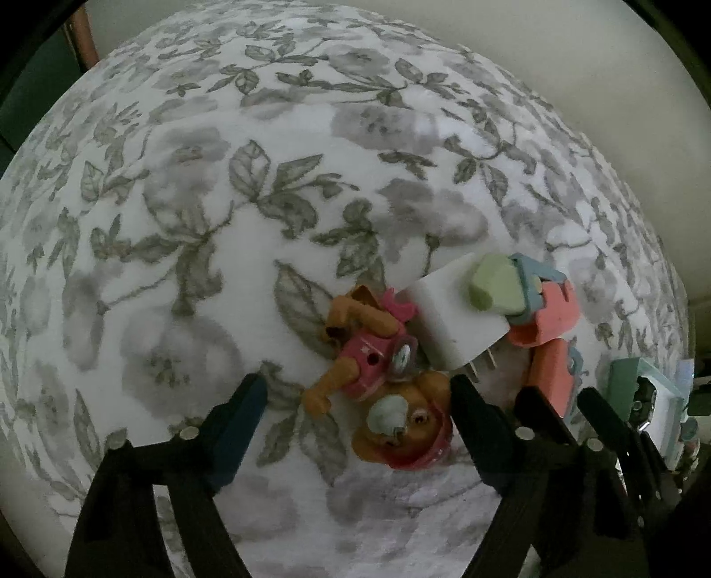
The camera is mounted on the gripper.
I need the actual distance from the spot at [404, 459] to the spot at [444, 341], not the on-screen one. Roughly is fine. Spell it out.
five centimetres
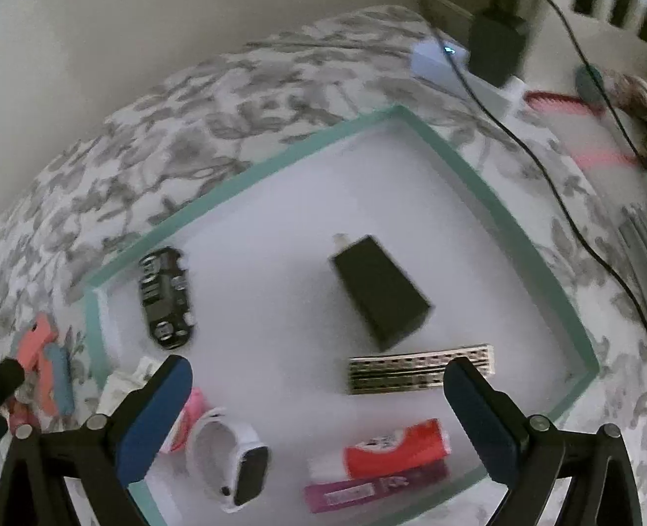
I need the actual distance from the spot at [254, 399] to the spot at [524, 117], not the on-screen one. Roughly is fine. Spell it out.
thirty-three centimetres
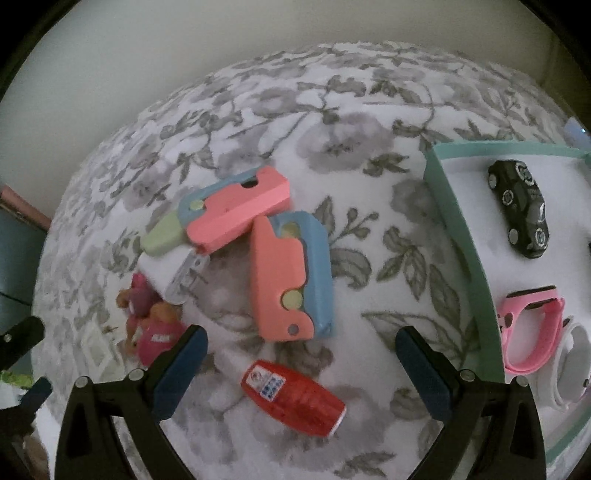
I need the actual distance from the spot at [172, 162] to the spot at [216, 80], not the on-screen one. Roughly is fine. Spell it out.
twenty-one centimetres
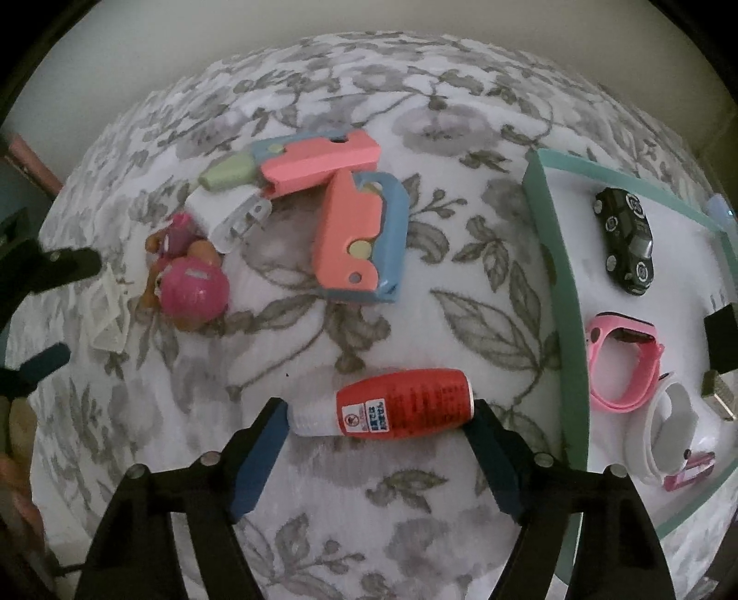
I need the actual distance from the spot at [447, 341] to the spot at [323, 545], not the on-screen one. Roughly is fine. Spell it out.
twelve centimetres
